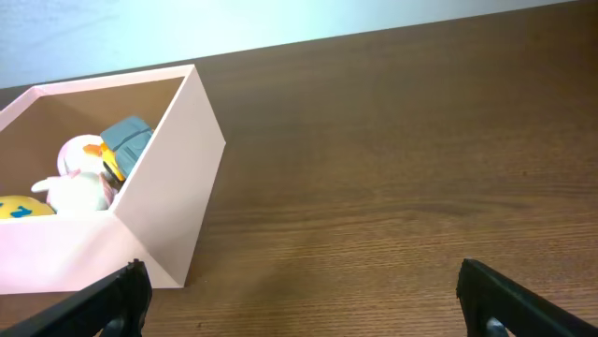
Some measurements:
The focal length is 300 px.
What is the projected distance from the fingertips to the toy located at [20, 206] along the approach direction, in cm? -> The approach depth from the fingertips to the toy located at [20, 206] is about 13.8cm.
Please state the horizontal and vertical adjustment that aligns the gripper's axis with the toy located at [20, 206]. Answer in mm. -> The in-plane displacement from the gripper axis to the toy located at [20, 206] amounts to 228mm left and 61mm down.
